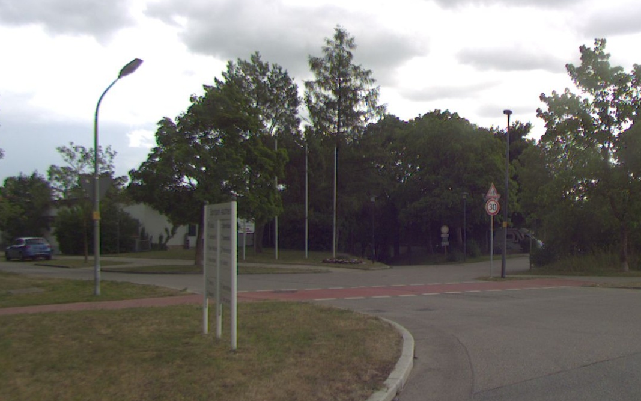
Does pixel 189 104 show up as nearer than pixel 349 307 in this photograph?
No

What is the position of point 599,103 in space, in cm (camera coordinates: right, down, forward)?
(1242, -420, 2530)

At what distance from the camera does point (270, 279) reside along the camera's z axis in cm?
2234

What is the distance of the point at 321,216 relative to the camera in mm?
37960

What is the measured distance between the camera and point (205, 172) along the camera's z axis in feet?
98.6

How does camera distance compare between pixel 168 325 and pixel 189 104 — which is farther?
pixel 189 104

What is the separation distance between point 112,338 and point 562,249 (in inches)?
922

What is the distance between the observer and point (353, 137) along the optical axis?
42397 millimetres

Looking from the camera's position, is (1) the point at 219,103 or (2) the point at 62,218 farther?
(2) the point at 62,218

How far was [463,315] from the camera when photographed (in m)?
10.8

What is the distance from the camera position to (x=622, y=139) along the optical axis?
24958 mm

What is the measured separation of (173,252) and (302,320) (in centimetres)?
3285

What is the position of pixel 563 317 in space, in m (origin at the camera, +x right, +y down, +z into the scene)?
(4.37, 2.02, 10.19)

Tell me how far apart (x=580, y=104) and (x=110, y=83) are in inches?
725

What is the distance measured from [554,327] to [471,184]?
132 ft

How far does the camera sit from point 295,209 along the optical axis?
3690cm

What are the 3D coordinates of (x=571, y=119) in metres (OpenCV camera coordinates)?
(11.24, -3.51, 25.56)

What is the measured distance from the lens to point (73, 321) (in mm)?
9938

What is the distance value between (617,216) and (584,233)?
75.5 inches

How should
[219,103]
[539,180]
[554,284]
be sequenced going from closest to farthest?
1. [554,284]
2. [219,103]
3. [539,180]

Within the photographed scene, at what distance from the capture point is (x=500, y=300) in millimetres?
13295

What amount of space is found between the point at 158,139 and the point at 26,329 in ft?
72.2

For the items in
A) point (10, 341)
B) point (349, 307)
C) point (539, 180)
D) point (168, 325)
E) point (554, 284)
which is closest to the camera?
point (10, 341)
